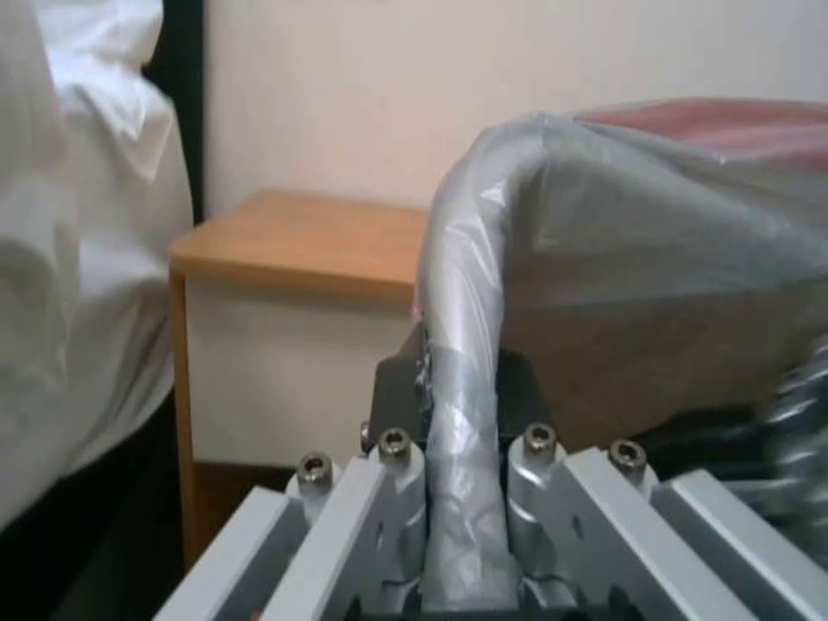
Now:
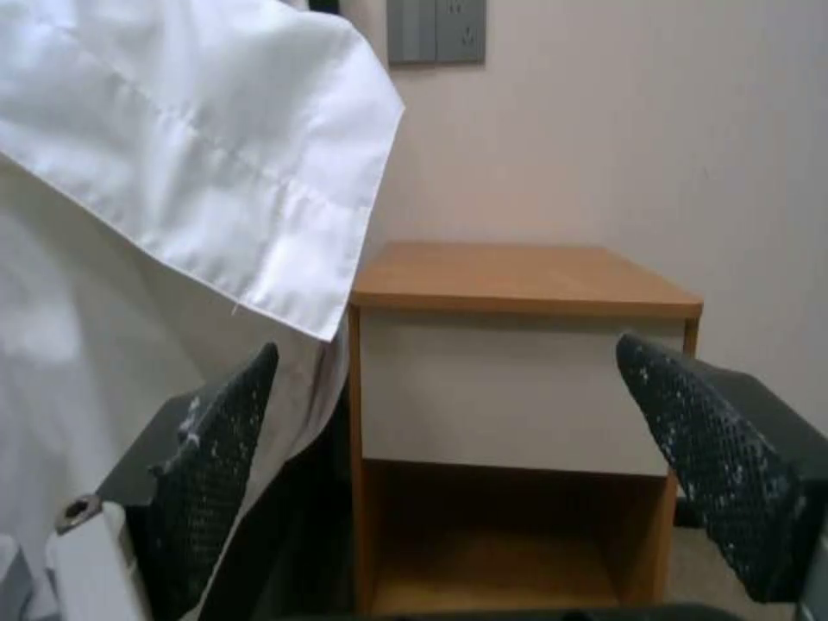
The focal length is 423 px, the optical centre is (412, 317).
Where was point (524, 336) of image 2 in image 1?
[393, 323]
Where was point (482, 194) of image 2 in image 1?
[372, 145]
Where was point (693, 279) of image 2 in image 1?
hidden
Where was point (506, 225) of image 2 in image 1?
[399, 184]
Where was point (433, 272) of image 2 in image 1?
[294, 234]
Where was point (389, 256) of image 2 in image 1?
[250, 208]
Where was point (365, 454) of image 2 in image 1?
[196, 457]
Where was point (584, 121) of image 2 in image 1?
[487, 75]
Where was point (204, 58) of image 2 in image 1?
out of view
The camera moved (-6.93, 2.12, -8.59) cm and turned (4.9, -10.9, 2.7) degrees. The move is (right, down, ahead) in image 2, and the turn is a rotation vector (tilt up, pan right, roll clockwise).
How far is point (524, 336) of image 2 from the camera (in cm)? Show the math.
In image 1: (393, 323)
Lens distortion: small
With the camera's turn undone = (393, 323) rotated by (-4.9, 10.9, -2.7) degrees = (475, 359)
Shift in x = 475 - 524 = -49 px
Pixels from centre = 475 - 412 = 63 px
Depth = (focal length * move right - pixels from centre * move ahead) / shift = (423 * (-6.93) - 63 * (-8.59)) / (-49) = (-2931.39 - (-541.17)) / (-49) = -2390.22 / (-49) = 48.8 cm
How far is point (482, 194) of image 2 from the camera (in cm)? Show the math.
In image 1: (372, 145)
Lens distortion: small, but non-square pixels can throw off triangulation
Depth by eye ~ 76.2 cm
